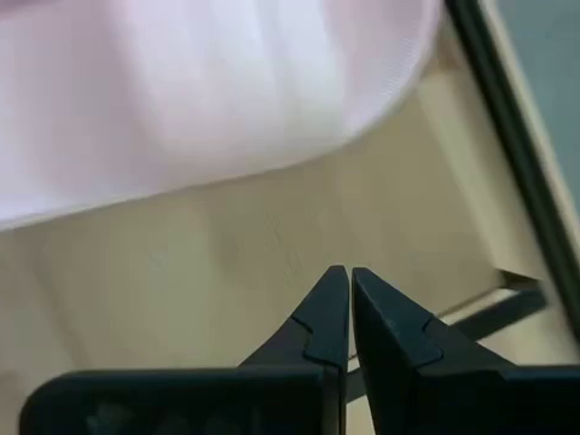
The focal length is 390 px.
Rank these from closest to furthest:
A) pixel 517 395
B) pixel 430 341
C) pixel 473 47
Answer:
1. pixel 517 395
2. pixel 430 341
3. pixel 473 47

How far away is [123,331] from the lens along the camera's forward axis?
338mm

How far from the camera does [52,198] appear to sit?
0.542 ft

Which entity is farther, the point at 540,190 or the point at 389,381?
the point at 540,190

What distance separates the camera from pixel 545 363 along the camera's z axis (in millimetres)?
328

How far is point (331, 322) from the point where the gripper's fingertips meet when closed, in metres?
0.04

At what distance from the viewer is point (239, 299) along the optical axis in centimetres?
33.2

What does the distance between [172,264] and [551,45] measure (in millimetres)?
1411

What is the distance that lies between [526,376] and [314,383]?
0.066 ft

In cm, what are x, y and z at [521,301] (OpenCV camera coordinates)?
(9.6, 3.5, 15.4)

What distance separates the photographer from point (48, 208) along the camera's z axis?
0.17m

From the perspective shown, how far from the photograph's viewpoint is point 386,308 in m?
0.08

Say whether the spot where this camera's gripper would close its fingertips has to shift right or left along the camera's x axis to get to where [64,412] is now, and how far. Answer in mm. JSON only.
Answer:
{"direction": "left", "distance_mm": 39}

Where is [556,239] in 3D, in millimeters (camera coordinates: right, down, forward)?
(228, 19, 316)

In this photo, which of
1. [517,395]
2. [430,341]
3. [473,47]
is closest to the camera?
[517,395]

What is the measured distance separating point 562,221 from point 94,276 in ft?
1.30

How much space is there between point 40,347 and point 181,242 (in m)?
0.14

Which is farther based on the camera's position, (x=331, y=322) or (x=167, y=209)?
(x=167, y=209)

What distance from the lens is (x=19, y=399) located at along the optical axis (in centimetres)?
34.1

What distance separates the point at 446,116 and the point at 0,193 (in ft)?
0.98

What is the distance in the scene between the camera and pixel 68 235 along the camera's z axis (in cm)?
33.7

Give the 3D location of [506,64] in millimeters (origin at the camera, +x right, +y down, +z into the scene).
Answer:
(178, -126, 307)

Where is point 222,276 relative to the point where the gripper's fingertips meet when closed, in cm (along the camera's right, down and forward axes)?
(-7.5, 3.0, 22.5)

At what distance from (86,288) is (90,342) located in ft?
0.15

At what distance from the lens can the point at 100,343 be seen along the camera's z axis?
13.33 inches

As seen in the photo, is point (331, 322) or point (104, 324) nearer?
point (331, 322)

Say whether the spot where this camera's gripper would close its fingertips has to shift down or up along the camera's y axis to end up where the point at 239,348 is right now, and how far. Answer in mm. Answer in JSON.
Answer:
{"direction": "down", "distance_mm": 92}
